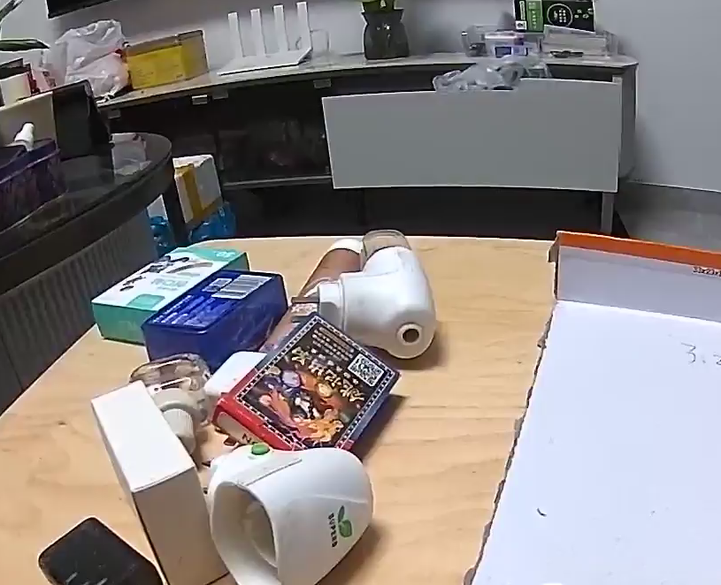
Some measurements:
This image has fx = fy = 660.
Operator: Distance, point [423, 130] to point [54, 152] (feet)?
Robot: 2.8
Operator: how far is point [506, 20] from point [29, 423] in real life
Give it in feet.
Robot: 5.3
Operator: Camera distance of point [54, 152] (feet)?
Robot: 2.0
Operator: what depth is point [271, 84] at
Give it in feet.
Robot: 4.9
